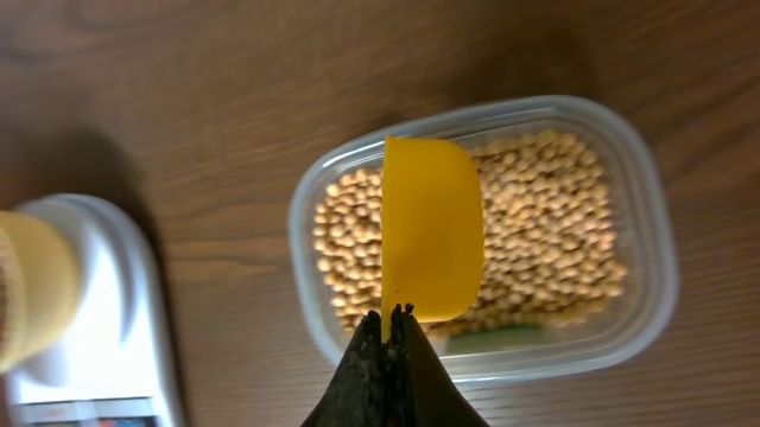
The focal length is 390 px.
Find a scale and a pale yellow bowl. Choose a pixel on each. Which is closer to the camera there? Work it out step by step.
Scale: at (99, 383), depth: about 29.2 cm
Pale yellow bowl: at (40, 278), depth: about 24.4 cm
Compare the depths: 24.4 < 29.2
Closer: pale yellow bowl
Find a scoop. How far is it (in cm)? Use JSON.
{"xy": [442, 297], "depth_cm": 10.9}
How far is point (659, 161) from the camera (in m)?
0.209
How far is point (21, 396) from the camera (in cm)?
31.6
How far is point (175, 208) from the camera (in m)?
0.299
